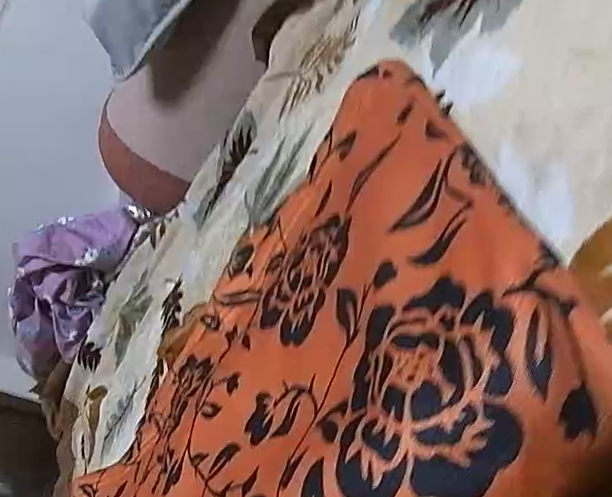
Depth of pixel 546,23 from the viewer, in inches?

Pixel 546,23 sits about 9.0 in away.

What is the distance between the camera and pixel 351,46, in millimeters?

453 mm or so.

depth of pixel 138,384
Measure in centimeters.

60.2 cm from the camera.

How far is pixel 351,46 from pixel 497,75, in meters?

It's about 0.234 m.

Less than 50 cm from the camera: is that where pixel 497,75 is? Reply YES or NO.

YES

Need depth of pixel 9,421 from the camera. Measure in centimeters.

It's roughly 126.2 cm from the lens.

